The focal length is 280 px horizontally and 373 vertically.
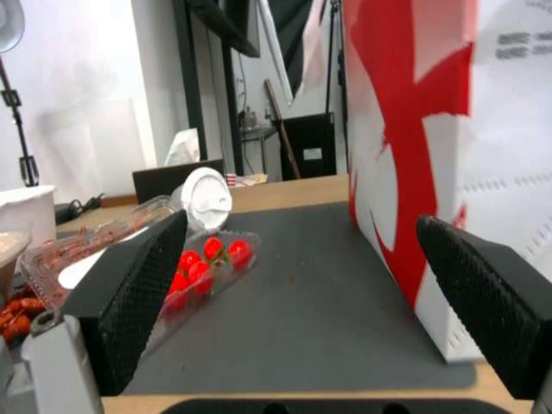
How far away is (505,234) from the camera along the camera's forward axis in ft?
0.596

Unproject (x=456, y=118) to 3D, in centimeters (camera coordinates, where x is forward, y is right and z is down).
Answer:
(17.2, 11.2, -4.2)

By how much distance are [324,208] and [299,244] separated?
0.155m

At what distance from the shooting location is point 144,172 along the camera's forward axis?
74.2 centimetres

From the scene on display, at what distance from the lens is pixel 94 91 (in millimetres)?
826

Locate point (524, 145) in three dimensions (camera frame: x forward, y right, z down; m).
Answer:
(0.172, 0.155, -0.029)

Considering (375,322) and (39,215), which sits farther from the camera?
(39,215)

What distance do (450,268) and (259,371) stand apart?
16.6cm

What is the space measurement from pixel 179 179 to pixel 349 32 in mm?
557

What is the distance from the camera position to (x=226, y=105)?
4.658 ft

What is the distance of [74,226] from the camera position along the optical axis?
0.694 meters

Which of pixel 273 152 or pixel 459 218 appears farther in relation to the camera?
pixel 273 152

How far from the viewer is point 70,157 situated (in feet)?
2.875

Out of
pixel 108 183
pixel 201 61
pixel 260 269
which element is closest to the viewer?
pixel 260 269

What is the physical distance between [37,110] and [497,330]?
1160 millimetres

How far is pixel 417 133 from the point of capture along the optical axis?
0.212 metres

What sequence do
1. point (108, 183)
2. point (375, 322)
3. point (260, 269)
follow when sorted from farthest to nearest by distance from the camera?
1. point (108, 183)
2. point (260, 269)
3. point (375, 322)

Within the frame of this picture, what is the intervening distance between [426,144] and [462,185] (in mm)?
36

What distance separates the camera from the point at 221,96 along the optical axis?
1349 mm

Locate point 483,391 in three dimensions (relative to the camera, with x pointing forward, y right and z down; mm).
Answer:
(180, 135, 90)

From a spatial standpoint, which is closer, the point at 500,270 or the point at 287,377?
the point at 500,270

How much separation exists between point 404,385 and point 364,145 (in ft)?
0.632

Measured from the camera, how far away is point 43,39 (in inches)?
32.14
